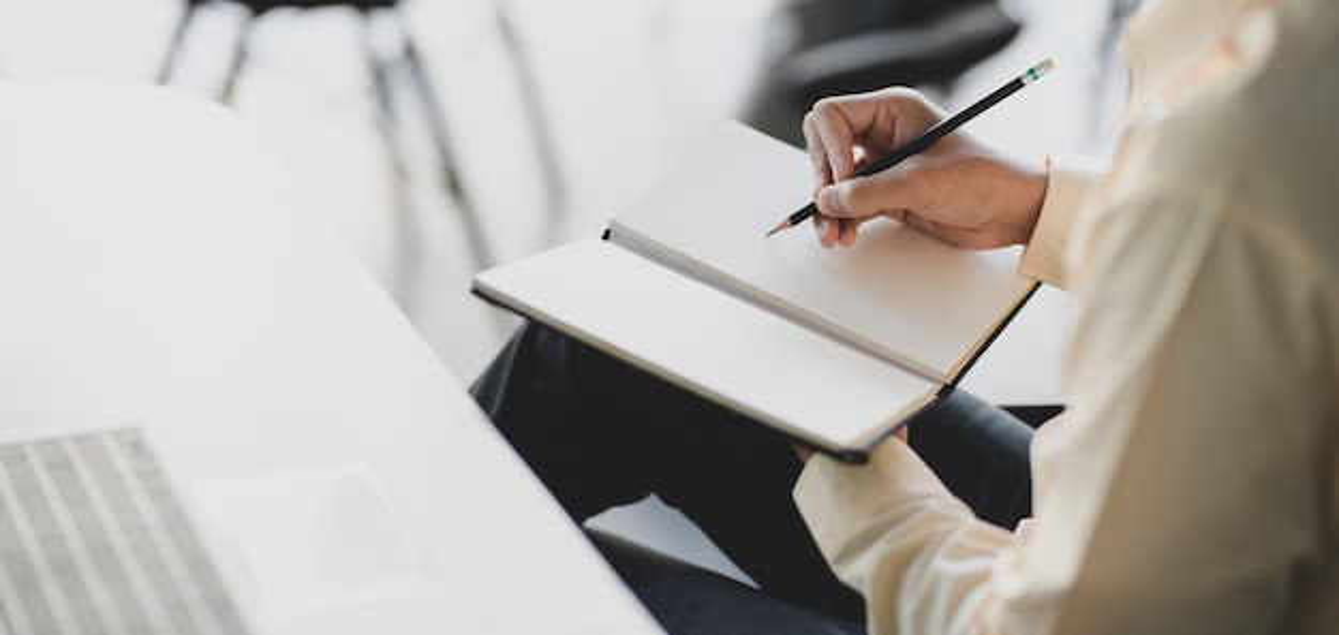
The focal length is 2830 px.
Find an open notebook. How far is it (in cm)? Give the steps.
Position in the image: (771, 298)
Endpoints: (475, 276), (993, 336)
Span in pixels = √((993 − 475)² + (336 − 276)²) = 521 px
Real span ≈ 24.4 cm
Distance from the camera = focal length × real span ÷ span in pixels = 2830 × 24.4 ÷ 521 = 132.5 cm
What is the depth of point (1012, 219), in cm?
144.6
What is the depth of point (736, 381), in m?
1.219
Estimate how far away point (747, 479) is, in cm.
143.6
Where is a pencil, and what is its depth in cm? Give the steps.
Position in the image: (931, 135)
Endpoints: (768, 234), (1051, 63)
Span in pixels = √((1051 − 768)² + (234 − 63)²) = 331 px
Real span ≈ 16.5 cm
Distance from the camera = focal length × real span ÷ span in pixels = 2830 × 16.5 ÷ 331 = 141.1 cm
